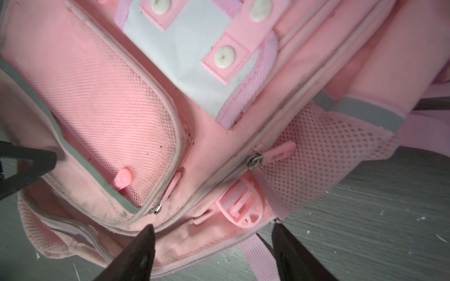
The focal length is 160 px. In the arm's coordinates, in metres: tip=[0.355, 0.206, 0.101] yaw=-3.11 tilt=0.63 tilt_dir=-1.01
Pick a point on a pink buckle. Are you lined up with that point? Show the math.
Pink buckle: at (239, 204)
Where the gripper would land if lowered vertically: (229, 210)
Gap right in the picture ≈ 0.007 m
Gap up in the picture ≈ 0.004 m
Picture right, in the arm's axes = (cos(yaw), sin(yaw)) = (cos(-3.11), sin(-3.11)) = (-1.000, -0.032)
Picture up, in the arm's axes = (-sin(yaw), cos(yaw)) = (0.032, -1.000)
Move = gap right × picture right + gap up × picture up = 0.007 × (-1.000, -0.032) + 0.004 × (0.032, -1.000) = (-0.007, -0.004) m
New position = tip + move = (0.355, 0.206) + (-0.007, -0.004) = (0.348, 0.202) m
Length of the move = √((-0.007)² + (-0.004)²) = 0.008 m
Lined up (within 0.02 m)? 0.008 < 0.02, so yes
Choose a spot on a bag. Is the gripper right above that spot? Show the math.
Bag: at (158, 144)
Where the gripper would land if lowered vertically: (229, 210)
Gap right in the picture ≈ -0.047 m
Gap up in the picture ≈ 0.050 m
Picture right, in the arm's axes = (cos(yaw), sin(yaw)) = (cos(-3.11), sin(-3.11)) = (-1.000, -0.032)
Picture up, in the arm's axes = (-sin(yaw), cos(yaw)) = (0.032, -1.000)
Move = gap right × picture right + gap up × picture up = -0.047 × (-1.000, -0.032) + 0.050 × (0.032, -1.000) = (0.049, -0.048) m
New position = tip + move = (0.355, 0.206) + (0.049, -0.048) = (0.404, 0.158) m
Length of the move = √(0.049² + (-0.048)²) = 0.069 m
Lined up (within 0.02 m)? 0.069 ≥ 0.02, so no
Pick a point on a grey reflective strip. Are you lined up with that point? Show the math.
Grey reflective strip: at (357, 108)
Where the gripper would land if lowered vertically: (229, 210)
Gap right in the picture ≈ 0.084 m
Gap up in the picture ≈ 0.068 m
Picture right, in the arm's axes = (cos(yaw), sin(yaw)) = (cos(-3.11), sin(-3.11)) = (-1.000, -0.032)
Picture up, in the arm's axes = (-sin(yaw), cos(yaw)) = (0.032, -1.000)
Move = gap right × picture right + gap up × picture up = 0.084 × (-1.000, -0.032) + 0.068 × (0.032, -1.000) = (-0.082, -0.071) m
New position = tip + move = (0.355, 0.206) + (-0.082, -0.071) = (0.273, 0.135) m
Length of the move = √((-0.082)² + (-0.071)²) = 0.108 m
Lined up (within 0.02 m)? 0.108 ≥ 0.02, so no
